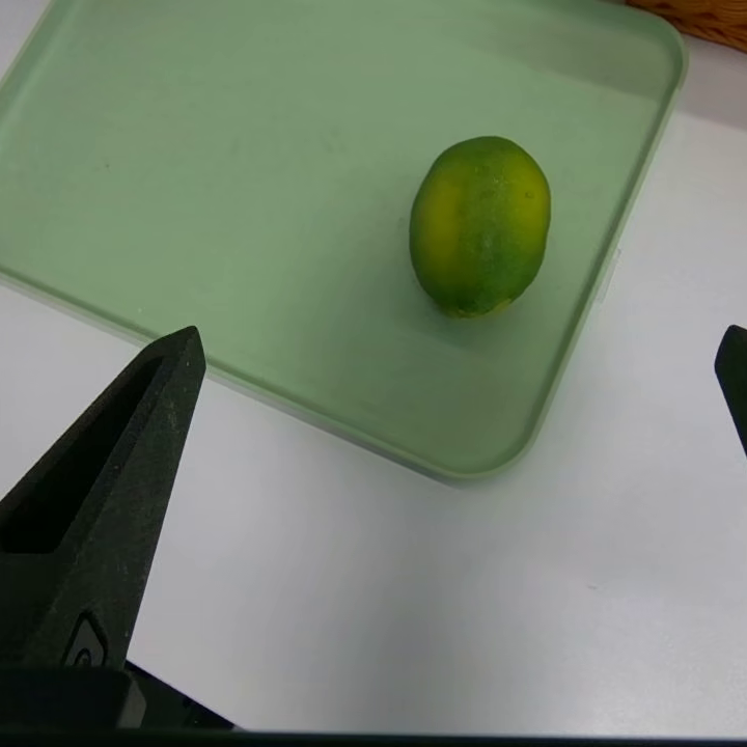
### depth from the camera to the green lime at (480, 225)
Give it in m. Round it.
0.28 metres

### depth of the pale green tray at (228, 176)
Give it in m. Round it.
0.38 metres

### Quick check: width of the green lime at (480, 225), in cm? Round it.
6 centimetres

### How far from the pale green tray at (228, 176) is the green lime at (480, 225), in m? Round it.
0.17 metres

